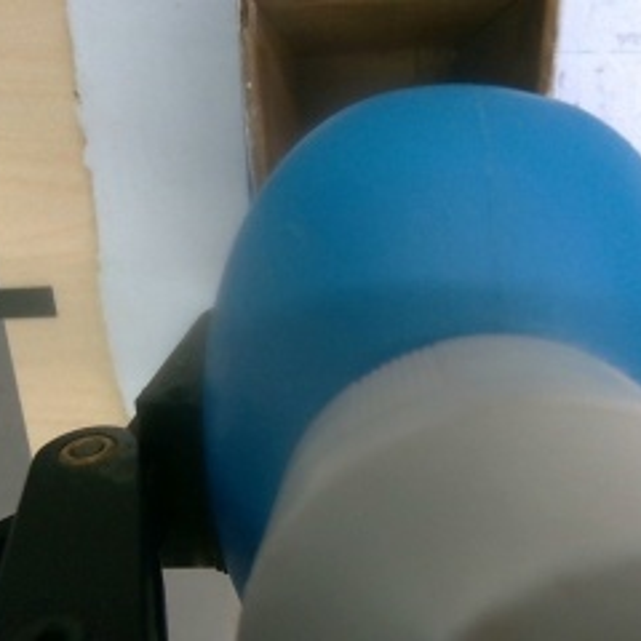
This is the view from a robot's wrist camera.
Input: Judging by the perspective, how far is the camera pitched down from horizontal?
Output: ~73 deg
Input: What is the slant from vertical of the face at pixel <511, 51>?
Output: ~4 deg
